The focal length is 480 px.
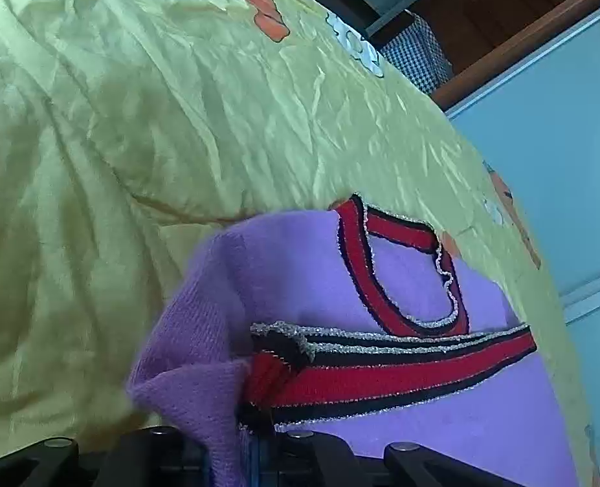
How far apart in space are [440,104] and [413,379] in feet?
4.710

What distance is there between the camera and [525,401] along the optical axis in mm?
393

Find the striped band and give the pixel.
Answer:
[393,371]

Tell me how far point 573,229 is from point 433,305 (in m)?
0.962

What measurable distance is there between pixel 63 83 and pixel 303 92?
0.215 meters

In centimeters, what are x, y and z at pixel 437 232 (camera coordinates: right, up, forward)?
(12.6, 1.2, 42.8)

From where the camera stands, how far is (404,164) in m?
0.451

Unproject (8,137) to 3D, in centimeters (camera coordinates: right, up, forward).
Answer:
(-9.8, 4.0, 14.1)

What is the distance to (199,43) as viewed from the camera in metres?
0.275

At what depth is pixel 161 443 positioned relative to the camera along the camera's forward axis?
9.6 cm

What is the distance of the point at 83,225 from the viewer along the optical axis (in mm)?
151

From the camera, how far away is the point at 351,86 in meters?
0.453

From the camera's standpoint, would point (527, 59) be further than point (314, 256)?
Yes

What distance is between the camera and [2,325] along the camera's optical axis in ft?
0.371

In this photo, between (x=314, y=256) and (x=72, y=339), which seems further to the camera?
(x=314, y=256)

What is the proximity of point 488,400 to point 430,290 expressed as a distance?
0.316 feet

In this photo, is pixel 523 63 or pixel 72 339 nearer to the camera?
pixel 72 339

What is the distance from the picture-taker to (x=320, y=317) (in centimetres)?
22.3
